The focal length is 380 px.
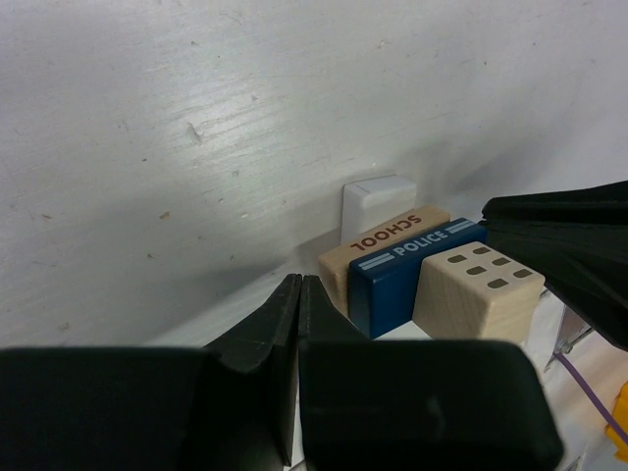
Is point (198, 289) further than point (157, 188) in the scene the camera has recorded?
Yes

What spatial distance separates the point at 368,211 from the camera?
0.161 meters

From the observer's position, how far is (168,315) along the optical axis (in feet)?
0.503

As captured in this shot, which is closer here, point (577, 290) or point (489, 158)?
point (577, 290)

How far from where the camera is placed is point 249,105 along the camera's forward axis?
136 millimetres

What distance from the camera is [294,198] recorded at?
6.43 inches

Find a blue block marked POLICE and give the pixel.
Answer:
[412,271]

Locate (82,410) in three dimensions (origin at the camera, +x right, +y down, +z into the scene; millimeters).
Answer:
(-19, 14, 31)

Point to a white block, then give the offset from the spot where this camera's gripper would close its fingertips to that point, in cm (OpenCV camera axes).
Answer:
(378, 201), offset (3.3, -4.0, 1.4)

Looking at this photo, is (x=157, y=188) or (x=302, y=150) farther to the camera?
(x=302, y=150)

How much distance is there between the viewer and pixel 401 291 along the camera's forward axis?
0.147 m

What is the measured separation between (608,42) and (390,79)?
18.3cm

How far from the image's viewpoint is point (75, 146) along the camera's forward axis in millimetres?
113

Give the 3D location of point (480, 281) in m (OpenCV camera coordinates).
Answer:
(0.055, 0.015, 0.131)

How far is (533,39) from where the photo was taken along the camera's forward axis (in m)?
0.205

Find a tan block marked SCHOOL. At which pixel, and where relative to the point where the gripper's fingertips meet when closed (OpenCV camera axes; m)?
(385, 235), offset (0.035, -0.025, 0.012)

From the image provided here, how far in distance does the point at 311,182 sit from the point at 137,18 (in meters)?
0.084

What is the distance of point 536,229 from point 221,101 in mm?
142

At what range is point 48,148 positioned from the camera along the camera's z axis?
0.109 metres

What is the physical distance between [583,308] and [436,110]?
117 mm
